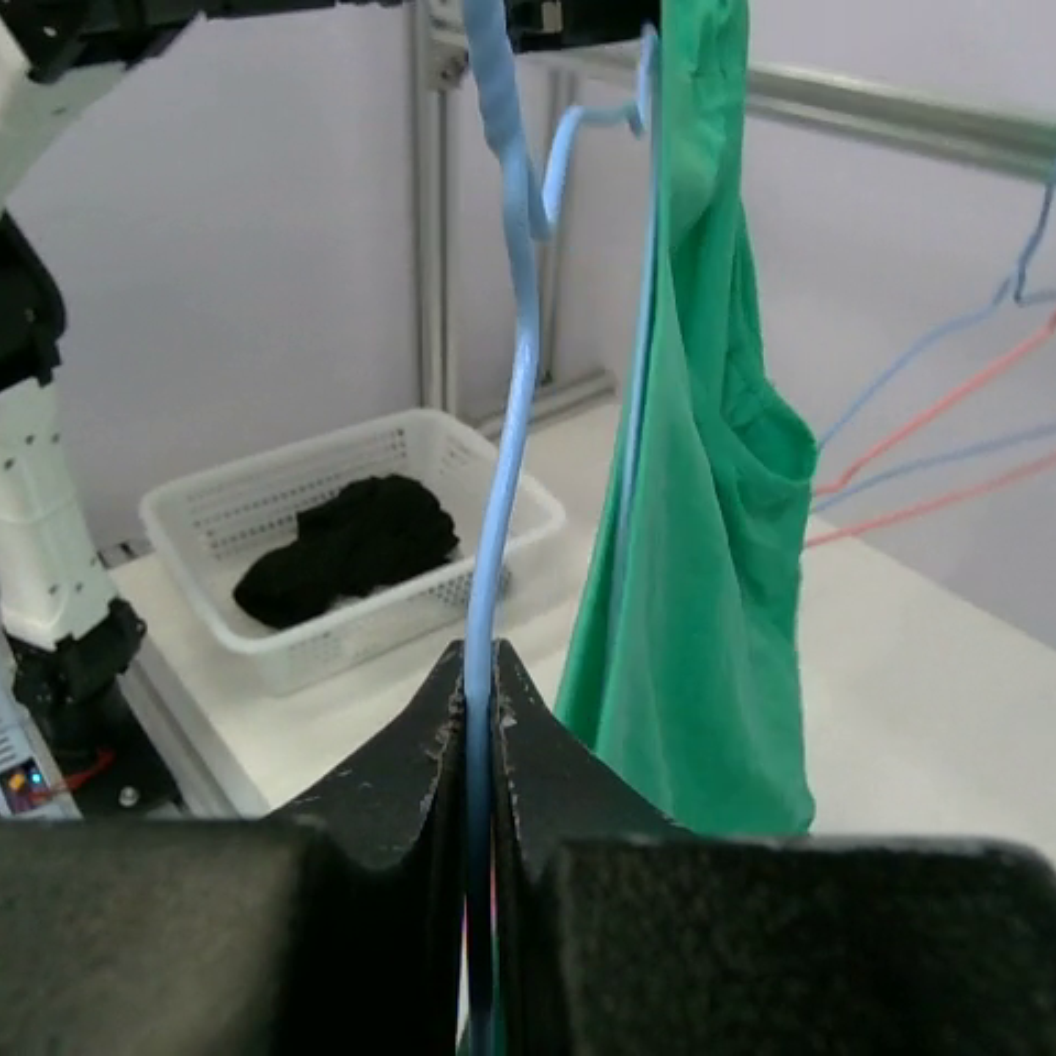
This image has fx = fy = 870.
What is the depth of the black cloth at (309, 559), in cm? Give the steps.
Actual size ~ 21.1 cm
Opposite edges: (235, 589), (440, 507)
Apparent size = sqrt((440 - 235)**2 + (589 - 507)**2) = 221 px
Distance from the camera = focal length * actual size / apparent size = 870 * 21.1 / 221 = 83.1 cm
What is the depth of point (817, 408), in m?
0.970
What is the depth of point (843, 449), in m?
0.965
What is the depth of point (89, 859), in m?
0.033
